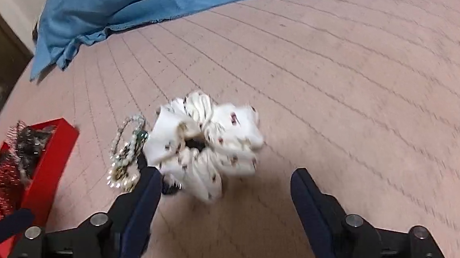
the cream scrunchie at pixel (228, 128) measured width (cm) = 7.5
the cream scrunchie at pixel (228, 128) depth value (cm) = 16.8
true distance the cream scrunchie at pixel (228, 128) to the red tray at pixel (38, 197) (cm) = 24.7
